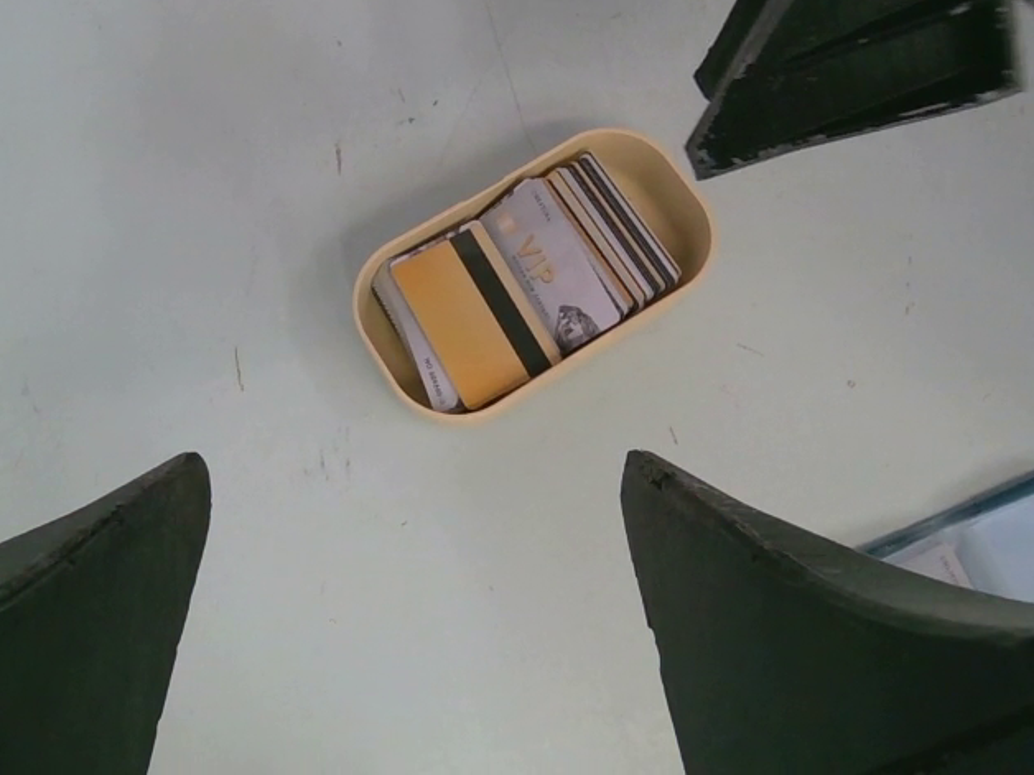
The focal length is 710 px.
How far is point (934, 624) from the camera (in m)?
0.060
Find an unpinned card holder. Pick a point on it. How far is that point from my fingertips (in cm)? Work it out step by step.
Where the fingertips would meet: pixel (414, 467), depth ~ 14.9 cm
Unpinned card holder: pixel (657, 190), depth ~ 38.9 cm
Ahead = object depth - fingertip depth = 38.9 - 14.9 = 24.0 cm
Right of the fingertips ~ 13.1 cm
Down from the fingertips ~ -12.4 cm
Total distance = sqrt(ahead**2 + right**2 + down**2) = sqrt(24.0**2 + 13.1**2 + (-12.4)**2) = 30.0 cm
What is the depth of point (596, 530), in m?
0.371
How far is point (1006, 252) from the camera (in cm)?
40.4
